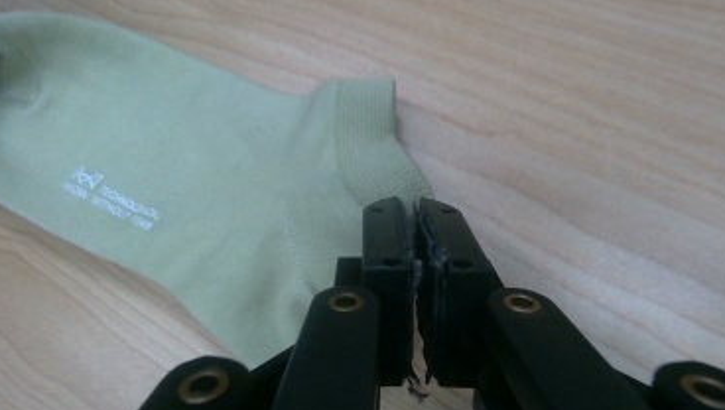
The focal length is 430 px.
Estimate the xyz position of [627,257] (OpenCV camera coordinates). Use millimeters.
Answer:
(79, 16, 126)

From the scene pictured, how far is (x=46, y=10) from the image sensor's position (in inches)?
7.89

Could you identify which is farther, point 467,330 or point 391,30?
point 391,30

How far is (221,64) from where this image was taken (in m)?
0.175

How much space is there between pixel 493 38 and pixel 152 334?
0.520 ft

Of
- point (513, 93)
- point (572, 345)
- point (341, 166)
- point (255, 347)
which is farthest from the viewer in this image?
point (513, 93)

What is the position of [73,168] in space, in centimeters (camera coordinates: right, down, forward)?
(-10.3, -1.3, 15.3)

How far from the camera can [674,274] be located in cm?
12.2

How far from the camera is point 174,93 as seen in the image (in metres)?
0.163

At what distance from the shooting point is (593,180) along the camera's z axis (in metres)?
0.137

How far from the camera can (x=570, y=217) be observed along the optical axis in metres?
0.133

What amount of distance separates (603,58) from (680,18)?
3.4 cm

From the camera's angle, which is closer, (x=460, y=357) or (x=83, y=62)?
(x=460, y=357)

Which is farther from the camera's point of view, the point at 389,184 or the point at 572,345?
the point at 389,184

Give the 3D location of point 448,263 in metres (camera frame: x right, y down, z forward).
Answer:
(0.016, 0.011, 0.077)

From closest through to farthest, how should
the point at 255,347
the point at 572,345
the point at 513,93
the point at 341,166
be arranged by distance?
the point at 572,345 < the point at 255,347 < the point at 341,166 < the point at 513,93

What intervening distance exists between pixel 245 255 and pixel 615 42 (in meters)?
0.150

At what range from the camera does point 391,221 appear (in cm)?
9.3

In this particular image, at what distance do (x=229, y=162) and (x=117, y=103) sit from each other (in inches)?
2.34

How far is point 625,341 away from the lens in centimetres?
11.7

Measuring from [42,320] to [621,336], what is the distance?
17.9cm

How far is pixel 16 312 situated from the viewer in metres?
0.142

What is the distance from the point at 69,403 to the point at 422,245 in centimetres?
11.9
